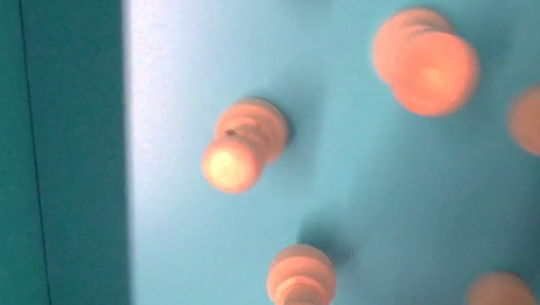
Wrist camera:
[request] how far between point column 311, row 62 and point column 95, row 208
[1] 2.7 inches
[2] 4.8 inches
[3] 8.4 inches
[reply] [1]
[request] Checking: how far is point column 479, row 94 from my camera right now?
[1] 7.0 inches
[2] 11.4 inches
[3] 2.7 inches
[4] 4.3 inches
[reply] [4]
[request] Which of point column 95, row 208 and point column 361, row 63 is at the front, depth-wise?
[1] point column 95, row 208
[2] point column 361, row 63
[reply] [2]
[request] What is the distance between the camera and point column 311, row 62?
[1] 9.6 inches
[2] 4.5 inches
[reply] [2]
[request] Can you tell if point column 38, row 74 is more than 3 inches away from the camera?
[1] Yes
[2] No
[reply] [1]
